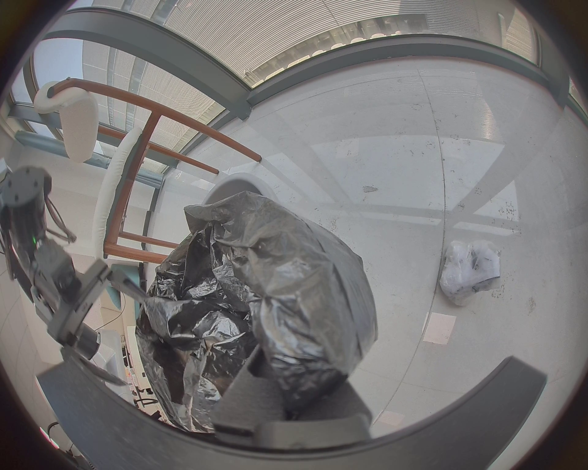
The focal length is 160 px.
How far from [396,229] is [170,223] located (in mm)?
1602

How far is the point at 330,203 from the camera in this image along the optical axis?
0.376 meters

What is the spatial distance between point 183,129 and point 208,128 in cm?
113.2

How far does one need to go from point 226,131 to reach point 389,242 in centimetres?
104.6

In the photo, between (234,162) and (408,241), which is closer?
(408,241)

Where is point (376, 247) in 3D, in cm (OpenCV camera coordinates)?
(17.2, 2.4, 30.2)

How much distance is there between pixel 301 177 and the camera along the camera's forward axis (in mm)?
439

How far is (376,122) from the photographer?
1.074ft

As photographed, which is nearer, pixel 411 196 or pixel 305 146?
pixel 411 196

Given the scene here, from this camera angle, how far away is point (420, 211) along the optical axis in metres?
0.259

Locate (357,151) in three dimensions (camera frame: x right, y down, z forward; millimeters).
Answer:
(163, -211, 351)

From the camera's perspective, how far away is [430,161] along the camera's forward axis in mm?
249

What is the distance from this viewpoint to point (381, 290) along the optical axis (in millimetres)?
283

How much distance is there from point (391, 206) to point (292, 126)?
0.439 metres

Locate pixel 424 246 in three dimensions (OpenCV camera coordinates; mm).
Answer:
(250, 20, 247)

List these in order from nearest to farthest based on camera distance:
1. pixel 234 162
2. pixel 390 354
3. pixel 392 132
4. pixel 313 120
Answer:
pixel 390 354 < pixel 392 132 < pixel 313 120 < pixel 234 162

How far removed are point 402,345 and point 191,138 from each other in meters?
1.869

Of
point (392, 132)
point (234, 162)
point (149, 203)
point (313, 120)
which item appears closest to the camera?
point (392, 132)

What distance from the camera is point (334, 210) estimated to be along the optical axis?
1.209 feet

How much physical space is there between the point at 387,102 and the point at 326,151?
22.9 centimetres

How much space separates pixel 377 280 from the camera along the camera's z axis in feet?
0.956

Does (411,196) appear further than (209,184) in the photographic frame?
No

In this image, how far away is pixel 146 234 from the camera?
2073mm
